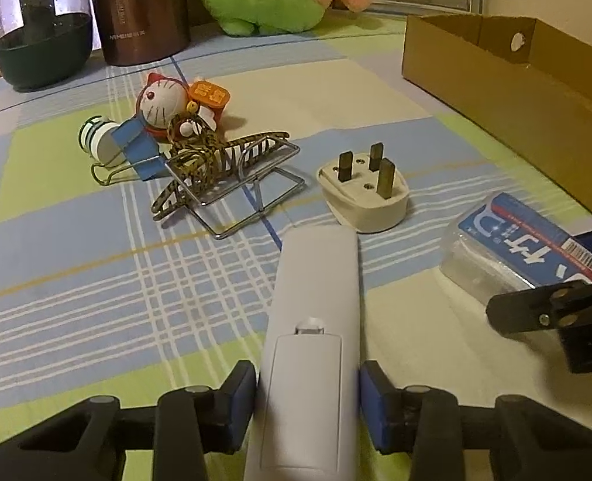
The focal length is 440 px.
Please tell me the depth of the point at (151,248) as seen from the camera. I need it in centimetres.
Around 23.4cm.
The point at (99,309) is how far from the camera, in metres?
Around 0.203m.
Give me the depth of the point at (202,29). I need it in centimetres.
Around 52.8cm.
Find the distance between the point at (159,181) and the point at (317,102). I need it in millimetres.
Around 155mm.
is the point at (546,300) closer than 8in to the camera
Yes.
